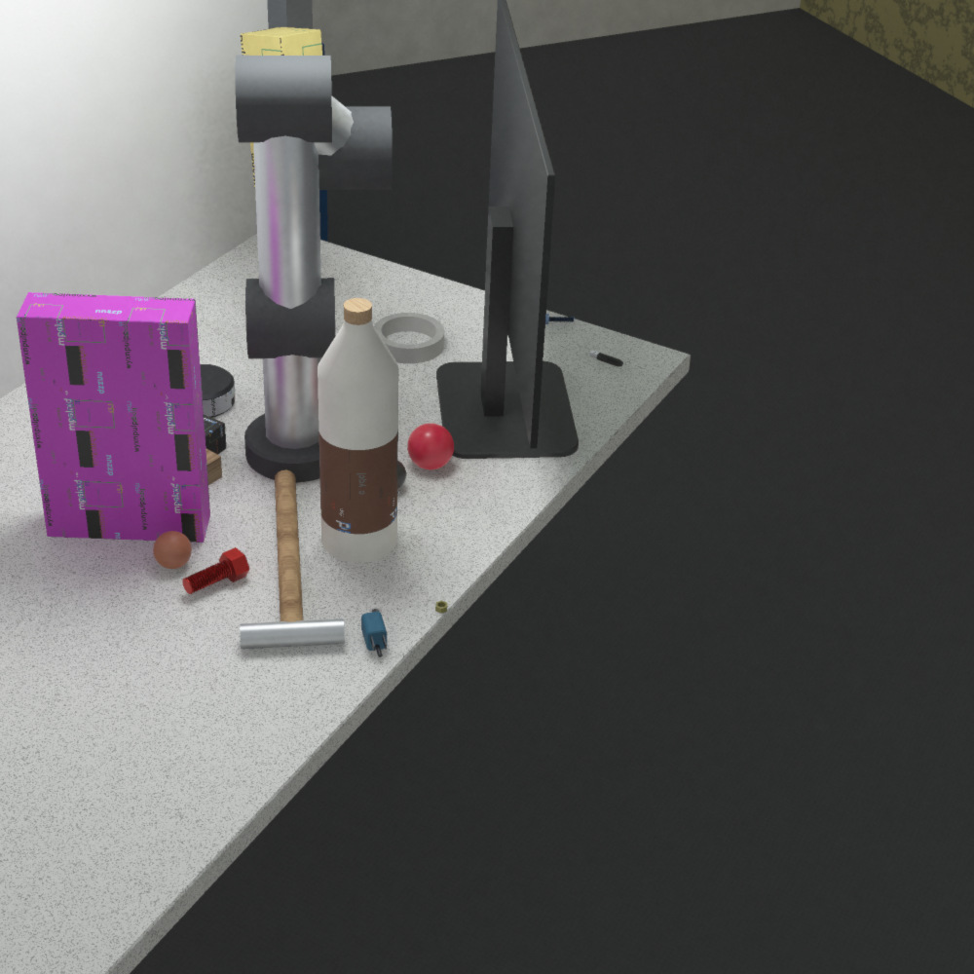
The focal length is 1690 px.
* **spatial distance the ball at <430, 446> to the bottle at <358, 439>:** 0.2 metres
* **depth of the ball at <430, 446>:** 2.0 metres
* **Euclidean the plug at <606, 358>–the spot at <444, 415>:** 0.3 metres
